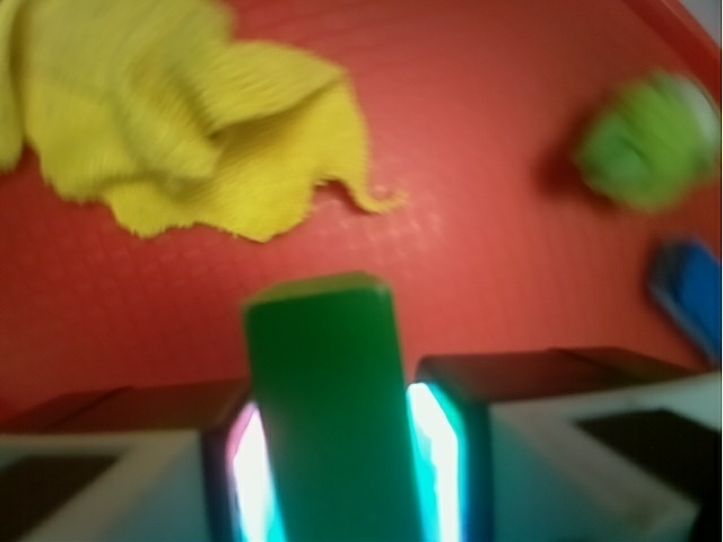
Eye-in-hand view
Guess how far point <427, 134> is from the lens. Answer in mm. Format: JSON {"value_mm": 132}
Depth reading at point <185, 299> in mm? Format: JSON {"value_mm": 129}
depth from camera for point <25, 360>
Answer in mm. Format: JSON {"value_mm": 125}
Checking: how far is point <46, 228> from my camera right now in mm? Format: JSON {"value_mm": 121}
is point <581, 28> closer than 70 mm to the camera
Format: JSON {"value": false}
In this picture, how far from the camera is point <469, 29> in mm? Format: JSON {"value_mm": 130}
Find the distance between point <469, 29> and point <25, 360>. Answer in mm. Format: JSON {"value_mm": 201}
